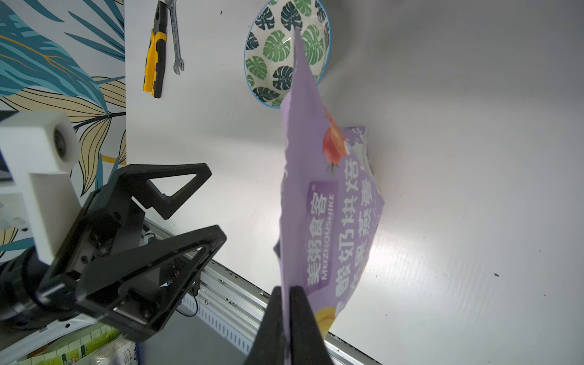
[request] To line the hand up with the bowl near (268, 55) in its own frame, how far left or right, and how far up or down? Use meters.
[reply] To line the gripper up with the bowl near (268, 55) in its own frame, it should move 0.029 meters to the left and 0.105 meters up.
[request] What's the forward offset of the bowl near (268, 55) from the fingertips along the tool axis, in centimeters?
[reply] 27.4 centimeters or so.
